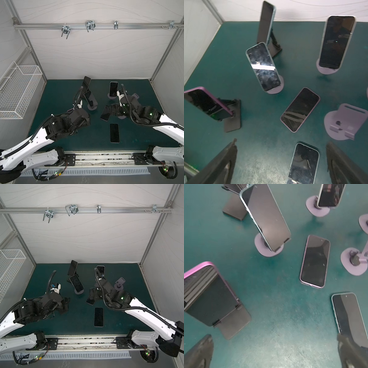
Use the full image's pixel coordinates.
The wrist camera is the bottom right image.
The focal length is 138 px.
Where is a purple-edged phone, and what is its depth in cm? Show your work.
Location: (314, 261)
Opposite edges: (311, 285), (320, 237)
Size in pixels = sqrt((320 - 311)**2 + (285 - 237)**2) = 49 px
Actual size ~ 14.9 cm
Depth = focal length * actual size / size in pixels = 138 * 14.9 / 49 = 42.0 cm
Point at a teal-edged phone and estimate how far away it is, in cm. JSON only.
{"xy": [349, 319], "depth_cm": 35.6}
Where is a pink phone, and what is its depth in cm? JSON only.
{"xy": [201, 296], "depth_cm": 21.3}
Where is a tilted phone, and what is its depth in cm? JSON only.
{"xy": [265, 215], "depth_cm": 31.9}
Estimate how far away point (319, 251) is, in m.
0.416
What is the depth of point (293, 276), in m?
0.387
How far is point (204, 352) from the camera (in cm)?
8.3
